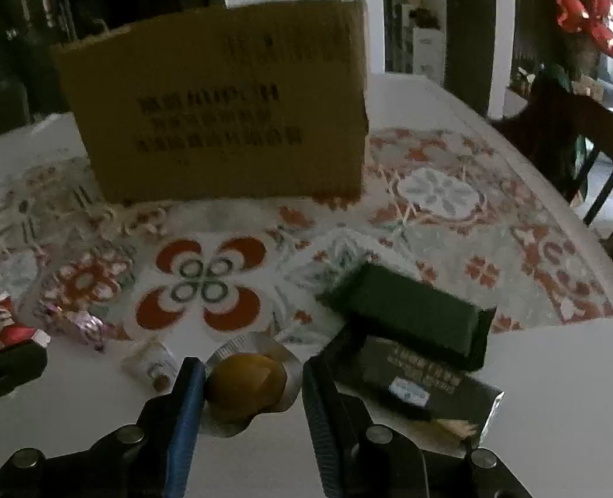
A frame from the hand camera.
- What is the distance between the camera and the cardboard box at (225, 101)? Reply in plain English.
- Roughly 23.0 cm from the viewpoint.
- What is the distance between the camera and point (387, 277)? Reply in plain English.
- Roughly 20.0 cm from the viewpoint.
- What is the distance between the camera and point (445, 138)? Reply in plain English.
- Roughly 37.9 cm from the viewpoint.
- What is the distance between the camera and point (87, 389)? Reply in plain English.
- Roughly 15.2 cm from the viewpoint.
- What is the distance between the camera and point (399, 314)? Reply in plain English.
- Roughly 17.7 cm from the viewpoint.
